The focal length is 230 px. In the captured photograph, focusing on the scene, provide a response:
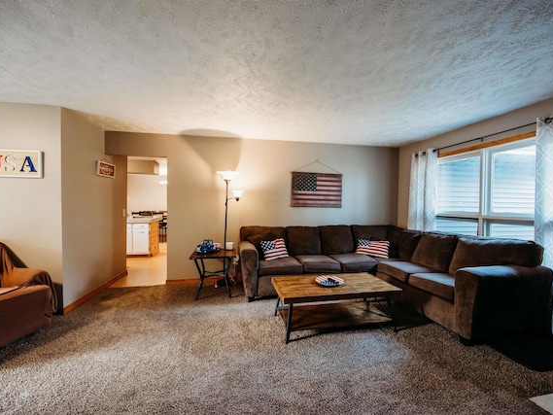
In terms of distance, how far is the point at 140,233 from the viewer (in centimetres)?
523

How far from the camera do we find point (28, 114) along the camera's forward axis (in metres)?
2.46

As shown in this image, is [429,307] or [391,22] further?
[429,307]

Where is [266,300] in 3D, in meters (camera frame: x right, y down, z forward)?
(-0.14, 1.24, 3.05)

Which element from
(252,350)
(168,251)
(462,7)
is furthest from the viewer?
(168,251)

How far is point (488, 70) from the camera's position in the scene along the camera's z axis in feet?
6.27

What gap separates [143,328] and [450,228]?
440cm

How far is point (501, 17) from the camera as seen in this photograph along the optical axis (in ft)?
4.48

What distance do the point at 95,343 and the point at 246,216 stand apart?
248 centimetres

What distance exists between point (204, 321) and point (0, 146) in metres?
2.93

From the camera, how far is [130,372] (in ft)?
5.56

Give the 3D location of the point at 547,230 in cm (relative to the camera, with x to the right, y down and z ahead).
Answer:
(273, 24, 239)

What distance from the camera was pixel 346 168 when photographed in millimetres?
4322

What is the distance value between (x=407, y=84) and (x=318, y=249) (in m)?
2.50

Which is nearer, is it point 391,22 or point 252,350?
point 391,22

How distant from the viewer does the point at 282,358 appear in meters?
1.91

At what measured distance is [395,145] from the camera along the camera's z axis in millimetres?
4321

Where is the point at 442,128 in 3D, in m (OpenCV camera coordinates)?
(2.39, -1.14, 3.38)

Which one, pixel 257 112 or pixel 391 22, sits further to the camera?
pixel 257 112

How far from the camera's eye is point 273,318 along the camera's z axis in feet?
8.42

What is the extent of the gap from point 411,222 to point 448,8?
3294 mm

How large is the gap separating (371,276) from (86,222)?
3727 millimetres

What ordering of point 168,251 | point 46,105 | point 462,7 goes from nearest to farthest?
point 462,7
point 46,105
point 168,251
